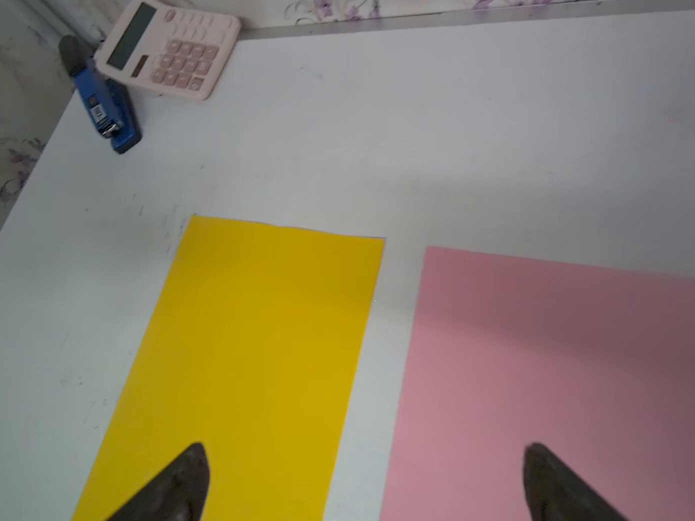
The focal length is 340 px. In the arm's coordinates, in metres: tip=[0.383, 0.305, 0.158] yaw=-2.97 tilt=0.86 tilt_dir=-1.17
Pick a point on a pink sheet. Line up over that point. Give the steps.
Pink sheet: pixel (611, 364)
Spot straight below the gripper: (416, 430)
Gap right in the picture ≈ 0.128 m
Gap up in the picture ≈ 0.040 m
Picture right, in the arm's axes = (cos(yaw), sin(yaw)) = (cos(-2.97), sin(-2.97)) = (-0.985, -0.171)
Picture up, in the arm's axes = (-sin(yaw), cos(yaw)) = (0.171, -0.985)
Move = gap right · picture right + gap up · picture up = 0.128 · (-0.985, -0.171) + 0.040 · (0.171, -0.985) = (-0.119, -0.061) m
Target = tip + move = (0.383, 0.305) + (-0.119, -0.061) = (0.264, 0.244) m
Distance to move = √((-0.119)² + (-0.061)²) = 0.134 m
Lined up before the move (within 0.02 m)? 0.134 ≥ 0.02, so no
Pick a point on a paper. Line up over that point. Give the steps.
Paper: pixel (244, 366)
Spot straight below the gripper: (416, 430)
Gap right in the picture ≈ -0.141 m
Gap up in the picture ≈ 0.042 m
Picture right, in the arm's axes = (cos(yaw), sin(yaw)) = (cos(-2.97), sin(-2.97)) = (-0.985, -0.171)
Picture up, in the arm's axes = (-sin(yaw), cos(yaw)) = (0.171, -0.985)
Move = gap right · picture right + gap up · picture up = -0.141 · (-0.985, -0.171) + 0.042 · (0.171, -0.985) = (0.146, -0.017) m
Target = tip + move = (0.383, 0.305) + (0.146, -0.017) = (0.529, 0.288) m
Distance to move = √(0.146² + (-0.017)²) = 0.147 m
Lined up before the move (within 0.02 m)? 0.147 ≥ 0.02, so no
